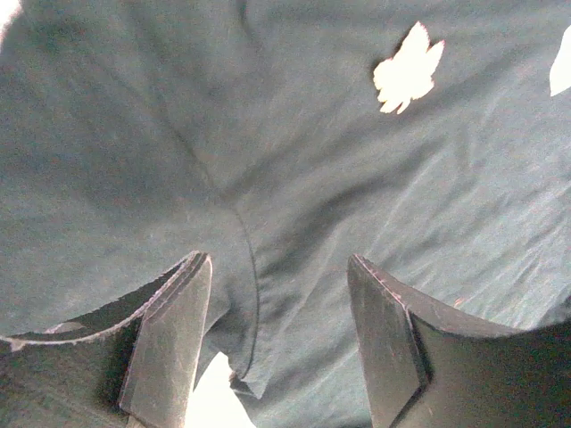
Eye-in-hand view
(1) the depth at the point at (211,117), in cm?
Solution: approx. 15.8 cm
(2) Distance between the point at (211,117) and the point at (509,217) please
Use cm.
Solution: approx. 29.7 cm
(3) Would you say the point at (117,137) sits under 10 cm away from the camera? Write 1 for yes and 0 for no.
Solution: 0
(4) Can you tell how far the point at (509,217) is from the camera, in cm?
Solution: approx. 32.4 cm
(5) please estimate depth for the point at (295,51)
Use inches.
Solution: approx. 6.4 in
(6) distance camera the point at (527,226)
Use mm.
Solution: approx. 348 mm
